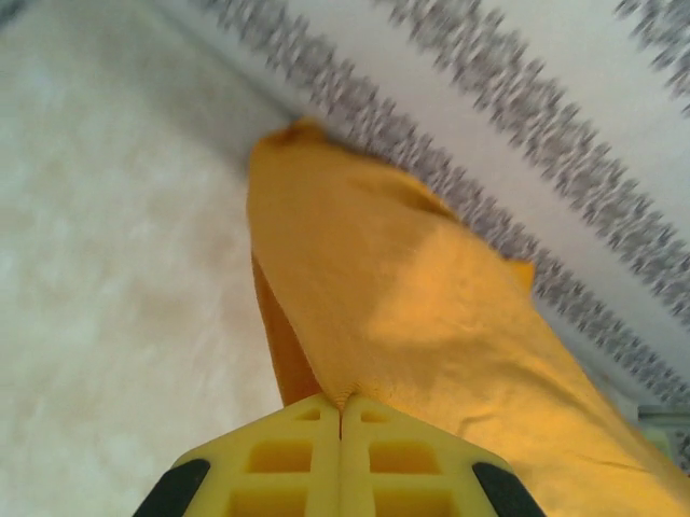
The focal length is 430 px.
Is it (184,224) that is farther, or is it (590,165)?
(590,165)

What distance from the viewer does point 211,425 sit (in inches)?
13.85

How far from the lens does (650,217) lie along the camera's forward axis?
479 millimetres

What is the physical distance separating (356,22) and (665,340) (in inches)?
26.12

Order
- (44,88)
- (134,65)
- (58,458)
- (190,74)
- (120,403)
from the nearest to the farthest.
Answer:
(58,458) < (120,403) < (44,88) < (134,65) < (190,74)

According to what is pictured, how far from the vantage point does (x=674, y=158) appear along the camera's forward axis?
414 mm

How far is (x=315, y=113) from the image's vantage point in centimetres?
49.1

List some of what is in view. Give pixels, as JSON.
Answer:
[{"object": "cloth", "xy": [431, 302]}]

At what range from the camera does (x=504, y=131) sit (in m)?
0.443

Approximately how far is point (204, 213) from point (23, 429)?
0.710 feet

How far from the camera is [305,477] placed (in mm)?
61

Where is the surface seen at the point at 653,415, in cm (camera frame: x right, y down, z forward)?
(63.6, 30.8, 84.4)

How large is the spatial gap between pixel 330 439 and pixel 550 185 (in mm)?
494

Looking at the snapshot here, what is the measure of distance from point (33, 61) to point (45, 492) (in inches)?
13.16

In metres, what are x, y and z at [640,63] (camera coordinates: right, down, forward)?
(0.256, -0.168, 0.354)

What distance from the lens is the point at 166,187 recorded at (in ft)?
1.271

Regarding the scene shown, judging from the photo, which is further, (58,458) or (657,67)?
(657,67)

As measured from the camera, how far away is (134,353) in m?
0.333
